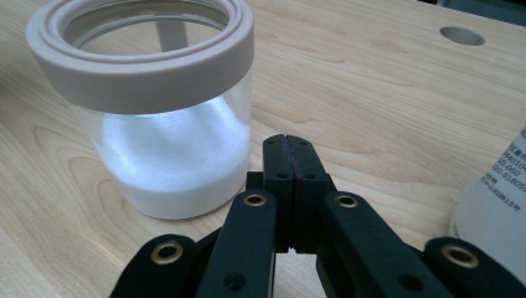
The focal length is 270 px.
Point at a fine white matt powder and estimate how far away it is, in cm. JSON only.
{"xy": [174, 153], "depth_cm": 10.7}
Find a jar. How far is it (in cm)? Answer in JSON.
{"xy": [145, 60], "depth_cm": 7.9}
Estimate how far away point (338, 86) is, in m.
0.236
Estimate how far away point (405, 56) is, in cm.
27.8
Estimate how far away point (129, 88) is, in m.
0.080
